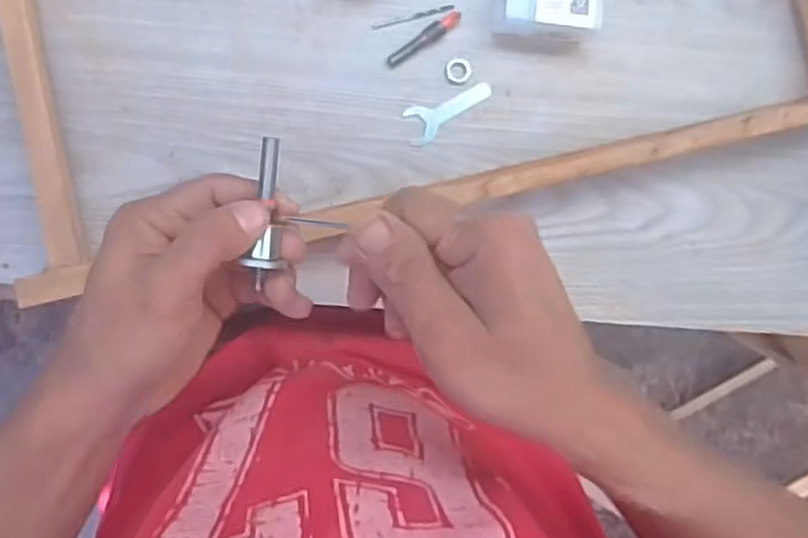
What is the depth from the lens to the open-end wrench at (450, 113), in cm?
50.0
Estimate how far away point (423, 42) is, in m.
0.499
